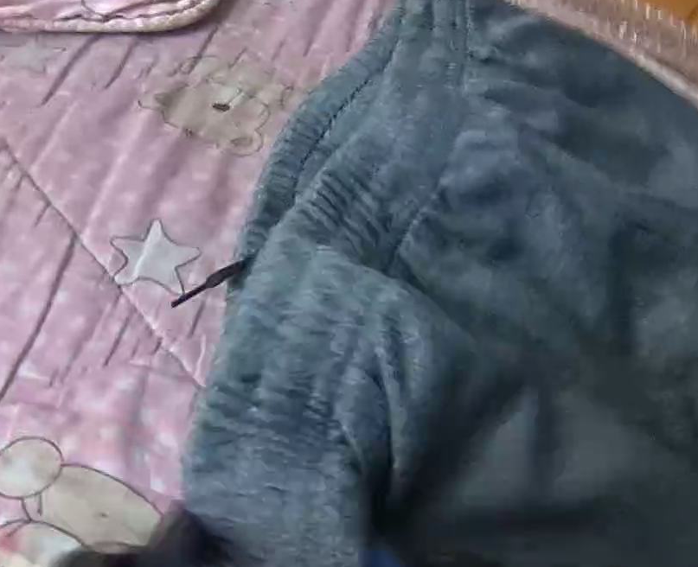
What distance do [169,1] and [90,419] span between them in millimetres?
188

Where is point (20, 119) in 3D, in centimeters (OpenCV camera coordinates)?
(-10.9, -5.9, 19.6)

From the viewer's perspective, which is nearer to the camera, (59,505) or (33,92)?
(59,505)

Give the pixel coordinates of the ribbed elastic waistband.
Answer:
[319,161]

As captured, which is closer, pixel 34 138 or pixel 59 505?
pixel 59 505

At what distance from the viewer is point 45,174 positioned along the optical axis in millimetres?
186

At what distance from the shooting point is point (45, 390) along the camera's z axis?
147mm

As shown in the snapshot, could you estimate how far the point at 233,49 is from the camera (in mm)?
255

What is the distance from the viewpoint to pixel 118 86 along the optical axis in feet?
0.722

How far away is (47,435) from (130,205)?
78 mm

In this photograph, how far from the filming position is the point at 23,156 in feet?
0.614

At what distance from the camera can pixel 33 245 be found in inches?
6.70

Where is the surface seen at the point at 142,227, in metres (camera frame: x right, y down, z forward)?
(-0.061, -0.018, 0.187)

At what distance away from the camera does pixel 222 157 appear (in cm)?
21.5

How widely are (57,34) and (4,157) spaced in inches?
2.91

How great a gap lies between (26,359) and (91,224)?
49 mm

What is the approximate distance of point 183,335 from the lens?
170mm
